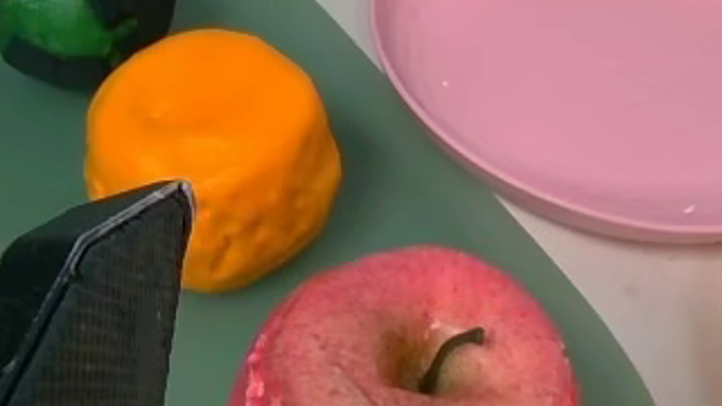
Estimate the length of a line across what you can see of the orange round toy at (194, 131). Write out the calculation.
True span ≈ 6.9 cm
Edge pixels: (125, 66), (311, 240)
Apparent span = sqrt((311 - 125)^2 + (240 - 66)^2) = 255 px
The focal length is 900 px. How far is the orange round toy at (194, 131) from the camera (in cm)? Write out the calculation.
Distance from the camera = focal length * true span / apparent span = 900 * 6.9 / 255 = 24.4 cm
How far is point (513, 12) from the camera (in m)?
0.361
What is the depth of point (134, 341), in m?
0.082
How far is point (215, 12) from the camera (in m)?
0.341
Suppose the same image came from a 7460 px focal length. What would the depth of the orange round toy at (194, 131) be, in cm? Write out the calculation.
Distance from the camera = focal length * true span / apparent span = 7460 * 6.9 / 255 = 201.9 cm
